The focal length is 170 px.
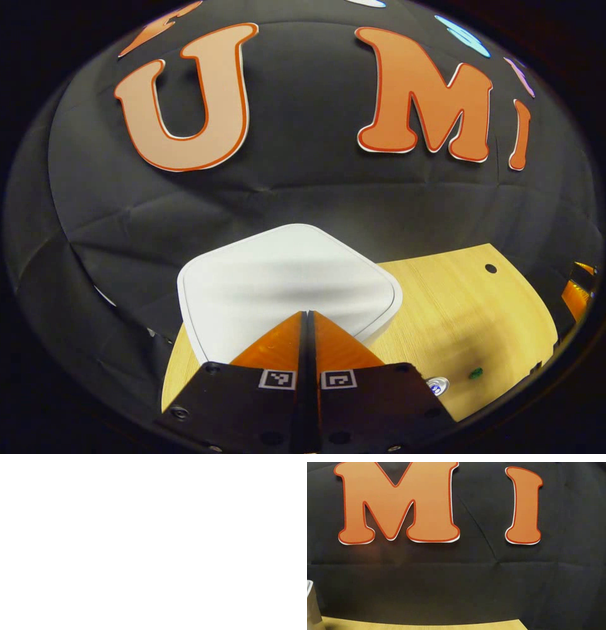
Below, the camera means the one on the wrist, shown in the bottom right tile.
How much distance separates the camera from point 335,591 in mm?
422

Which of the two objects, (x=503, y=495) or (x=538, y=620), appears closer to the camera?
(x=503, y=495)

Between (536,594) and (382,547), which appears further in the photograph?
(536,594)

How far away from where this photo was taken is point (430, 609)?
0.502 meters

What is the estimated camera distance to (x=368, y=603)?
0.460m

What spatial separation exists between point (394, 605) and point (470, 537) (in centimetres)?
34.7

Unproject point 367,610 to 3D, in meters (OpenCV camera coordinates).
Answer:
(-0.305, 0.256, 0.465)

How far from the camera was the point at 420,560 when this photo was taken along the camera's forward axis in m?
0.452

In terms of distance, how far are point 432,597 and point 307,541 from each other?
47.4 cm

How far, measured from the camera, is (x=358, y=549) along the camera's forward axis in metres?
0.409

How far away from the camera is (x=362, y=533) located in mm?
396

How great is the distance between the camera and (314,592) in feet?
0.947

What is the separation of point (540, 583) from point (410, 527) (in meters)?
0.507

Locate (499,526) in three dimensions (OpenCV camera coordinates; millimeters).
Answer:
(129, -66, 470)

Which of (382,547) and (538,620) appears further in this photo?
(538,620)

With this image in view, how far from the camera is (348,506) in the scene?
14.53 inches

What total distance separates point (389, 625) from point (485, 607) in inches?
14.26

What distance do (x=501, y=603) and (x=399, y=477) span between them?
0.557 meters

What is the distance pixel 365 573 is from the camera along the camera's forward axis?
0.432 m

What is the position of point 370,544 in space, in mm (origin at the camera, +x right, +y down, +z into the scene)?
(-240, -9, 412)

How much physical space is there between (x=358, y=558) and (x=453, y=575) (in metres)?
0.295
